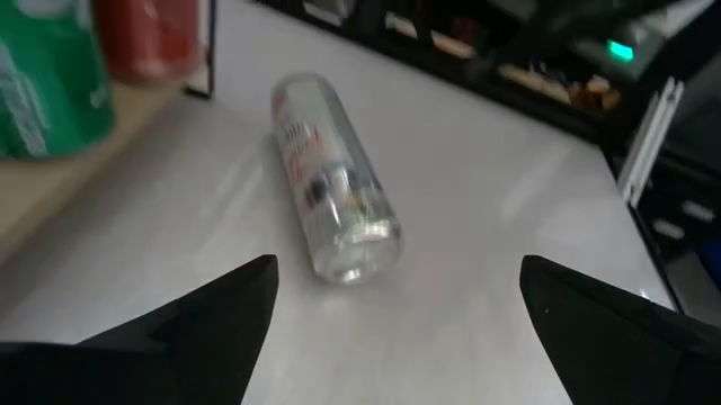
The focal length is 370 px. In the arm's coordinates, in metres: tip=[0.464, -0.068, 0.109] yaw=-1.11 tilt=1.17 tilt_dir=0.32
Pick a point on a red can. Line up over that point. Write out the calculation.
Red can: at (147, 27)
Going straight down, the gripper lands at: (311, 397)
Offset right in the image ≈ -0.131 m
Offset up in the image ≈ 0.149 m
Image right, in the arm's axes = (cos(yaw), sin(yaw)) = (cos(-1.11), sin(-1.11)) = (0.445, -0.896)
Image up, in the arm's axes = (-sin(yaw), cos(yaw)) = (0.896, 0.445)
Move = offset right × image right + offset up × image up = -0.131 × (0.445, -0.896) + 0.149 × (0.896, 0.445) = (0.075, 0.184) m
New position = tip + move = (0.464, -0.068) + (0.075, 0.184) = (0.539, 0.116) m
Length of the move = √(0.075² + 0.184²) = 0.199 m
Lined up already (within 0.02 m)? 0.199 ≥ 0.02, so no
